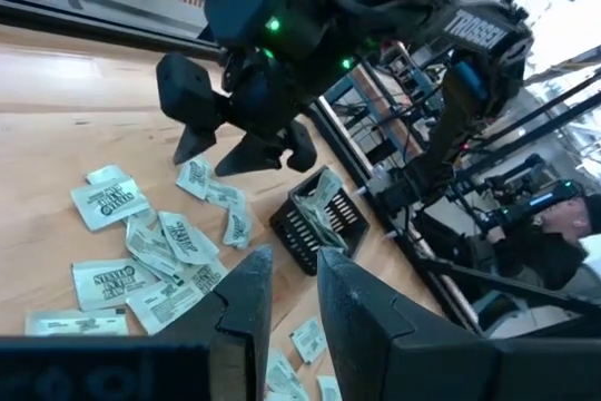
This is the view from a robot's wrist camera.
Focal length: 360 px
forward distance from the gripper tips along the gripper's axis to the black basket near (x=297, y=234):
29.6 centimeters.
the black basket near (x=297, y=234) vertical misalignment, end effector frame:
12.7 centimeters down.
